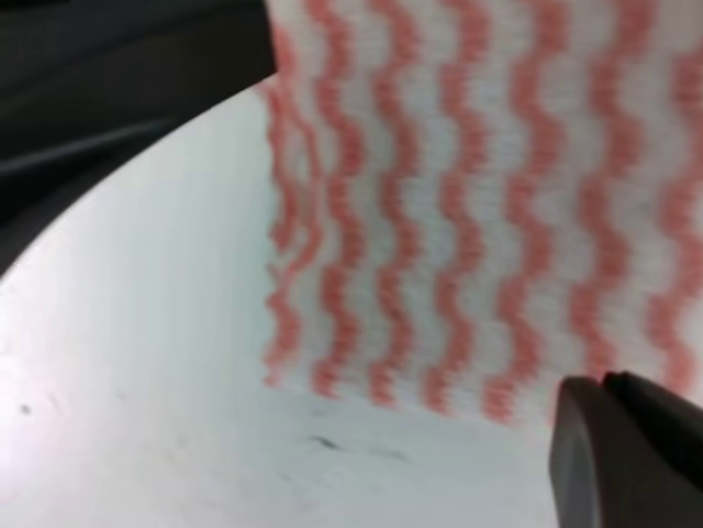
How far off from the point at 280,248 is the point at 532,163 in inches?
2.67

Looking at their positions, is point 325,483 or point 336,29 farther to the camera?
point 325,483

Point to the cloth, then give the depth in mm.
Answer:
[472, 210], 155 mm

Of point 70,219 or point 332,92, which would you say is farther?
point 70,219

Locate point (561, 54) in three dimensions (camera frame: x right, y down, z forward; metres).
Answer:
(0.046, -0.047, 0.138)

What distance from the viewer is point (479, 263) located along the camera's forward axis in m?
0.158

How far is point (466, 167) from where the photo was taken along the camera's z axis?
0.500 feet

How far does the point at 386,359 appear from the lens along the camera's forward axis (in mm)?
175

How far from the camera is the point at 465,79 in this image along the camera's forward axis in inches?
5.78

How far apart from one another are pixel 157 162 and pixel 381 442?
99mm

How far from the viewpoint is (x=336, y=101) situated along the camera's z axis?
15.9 centimetres

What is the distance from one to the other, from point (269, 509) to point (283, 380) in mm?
48

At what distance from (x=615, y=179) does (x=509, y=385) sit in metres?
0.055

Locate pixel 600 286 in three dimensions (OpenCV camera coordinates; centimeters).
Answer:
(5.8, 0.1, 14.9)

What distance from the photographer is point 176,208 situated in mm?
188

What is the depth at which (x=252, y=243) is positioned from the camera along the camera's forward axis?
18.2 centimetres

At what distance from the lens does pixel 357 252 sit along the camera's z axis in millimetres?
169
